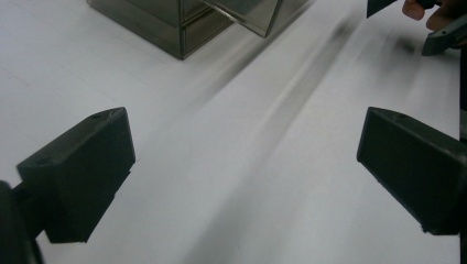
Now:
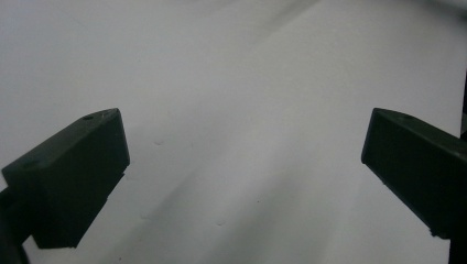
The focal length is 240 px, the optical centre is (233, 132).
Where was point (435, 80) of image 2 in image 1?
hidden
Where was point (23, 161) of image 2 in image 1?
on the gripper
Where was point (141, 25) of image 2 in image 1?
hidden
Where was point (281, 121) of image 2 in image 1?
[270, 245]
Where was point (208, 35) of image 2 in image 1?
[188, 139]
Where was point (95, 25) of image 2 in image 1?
hidden
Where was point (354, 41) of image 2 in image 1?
[341, 112]
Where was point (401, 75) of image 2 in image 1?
hidden
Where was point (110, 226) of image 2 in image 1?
out of view
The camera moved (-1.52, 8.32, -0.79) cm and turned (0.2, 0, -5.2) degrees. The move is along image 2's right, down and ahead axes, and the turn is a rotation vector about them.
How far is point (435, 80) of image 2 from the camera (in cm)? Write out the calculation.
In image 1: hidden, so can't triangulate
Depth ≈ 23.2 cm
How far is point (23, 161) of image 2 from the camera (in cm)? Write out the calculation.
In image 1: it moves with the camera, so can't triangulate
Depth ≈ 5.3 cm
